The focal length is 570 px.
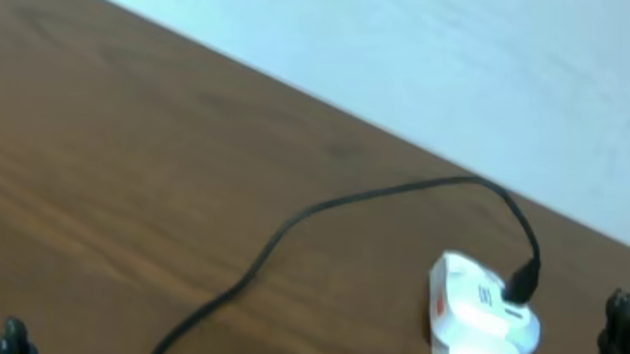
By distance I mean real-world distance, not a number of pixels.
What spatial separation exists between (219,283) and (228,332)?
38 millimetres

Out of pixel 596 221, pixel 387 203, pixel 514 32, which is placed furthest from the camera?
pixel 596 221

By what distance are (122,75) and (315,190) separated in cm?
20.9

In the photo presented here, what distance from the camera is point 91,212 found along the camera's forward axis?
14.81 inches

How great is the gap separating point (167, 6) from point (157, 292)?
379 millimetres

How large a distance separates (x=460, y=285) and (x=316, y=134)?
0.25 metres

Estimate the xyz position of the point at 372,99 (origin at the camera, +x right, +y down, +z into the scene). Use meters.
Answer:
(0.064, -0.087, 0.634)

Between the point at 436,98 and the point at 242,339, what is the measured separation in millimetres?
376

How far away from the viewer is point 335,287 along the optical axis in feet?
1.37

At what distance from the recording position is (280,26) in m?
0.61

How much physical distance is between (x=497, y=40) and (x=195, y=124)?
0.32 meters

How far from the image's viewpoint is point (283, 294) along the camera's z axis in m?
0.39

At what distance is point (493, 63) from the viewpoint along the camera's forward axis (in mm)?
591

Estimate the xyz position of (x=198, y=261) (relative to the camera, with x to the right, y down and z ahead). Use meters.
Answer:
(-0.079, 0.057, 0.382)

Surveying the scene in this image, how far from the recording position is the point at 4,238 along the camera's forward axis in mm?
333

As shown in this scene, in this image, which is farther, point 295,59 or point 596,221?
point 596,221

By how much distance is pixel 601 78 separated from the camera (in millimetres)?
581

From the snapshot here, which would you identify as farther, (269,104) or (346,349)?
(269,104)

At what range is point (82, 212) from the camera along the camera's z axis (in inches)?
14.70

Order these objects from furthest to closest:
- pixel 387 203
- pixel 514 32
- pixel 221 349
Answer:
pixel 514 32 > pixel 387 203 > pixel 221 349

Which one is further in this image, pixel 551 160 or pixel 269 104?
pixel 551 160

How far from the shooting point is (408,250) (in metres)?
0.49

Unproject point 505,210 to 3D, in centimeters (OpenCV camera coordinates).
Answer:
(20.7, 3.6, 61.4)
